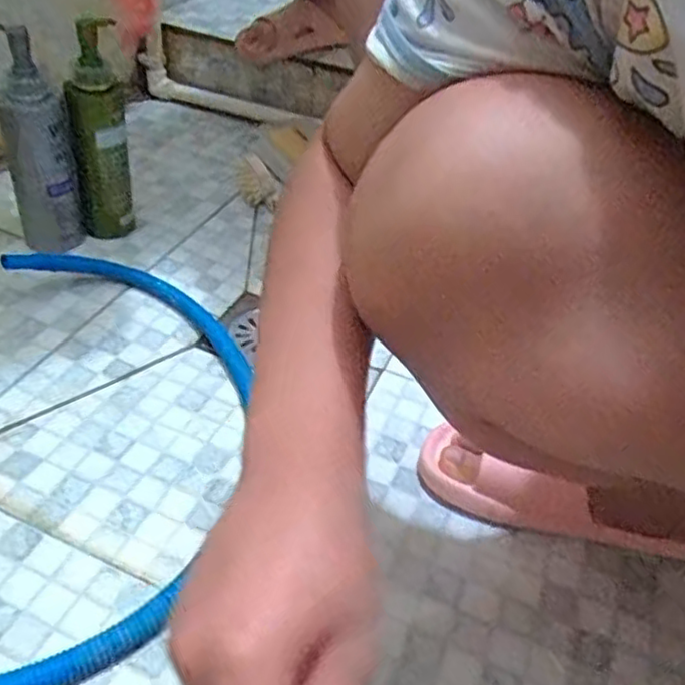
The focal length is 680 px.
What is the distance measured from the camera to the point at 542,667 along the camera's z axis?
1.594ft

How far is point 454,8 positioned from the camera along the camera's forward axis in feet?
0.862

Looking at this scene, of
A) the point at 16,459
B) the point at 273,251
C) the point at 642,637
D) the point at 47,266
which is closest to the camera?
the point at 273,251

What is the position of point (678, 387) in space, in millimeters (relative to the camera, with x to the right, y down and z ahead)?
(122, 16, 251)

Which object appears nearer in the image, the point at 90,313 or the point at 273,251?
the point at 273,251

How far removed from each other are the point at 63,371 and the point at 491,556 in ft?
1.390

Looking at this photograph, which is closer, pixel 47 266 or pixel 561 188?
pixel 561 188

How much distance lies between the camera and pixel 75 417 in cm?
60.8

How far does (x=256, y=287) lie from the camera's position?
798 millimetres

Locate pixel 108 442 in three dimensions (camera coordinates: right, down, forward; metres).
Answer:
(-0.205, 0.087, 0.592)

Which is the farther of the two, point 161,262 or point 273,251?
point 161,262

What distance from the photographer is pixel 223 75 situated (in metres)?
1.097

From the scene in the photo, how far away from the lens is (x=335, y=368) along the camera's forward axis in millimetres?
300

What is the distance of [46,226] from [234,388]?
0.343m

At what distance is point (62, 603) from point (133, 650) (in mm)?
65

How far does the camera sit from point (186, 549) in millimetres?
520

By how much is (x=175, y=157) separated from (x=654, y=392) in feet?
2.808

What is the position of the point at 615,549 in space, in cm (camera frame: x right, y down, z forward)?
(21.8, 16.5, 55.7)

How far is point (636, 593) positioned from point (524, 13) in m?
0.452

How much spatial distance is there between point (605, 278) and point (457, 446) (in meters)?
0.370

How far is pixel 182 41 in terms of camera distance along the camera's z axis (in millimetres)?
1057

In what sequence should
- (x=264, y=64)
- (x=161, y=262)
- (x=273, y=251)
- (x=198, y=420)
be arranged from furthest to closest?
(x=264, y=64), (x=161, y=262), (x=198, y=420), (x=273, y=251)

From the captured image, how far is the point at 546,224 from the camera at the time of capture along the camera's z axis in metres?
0.232
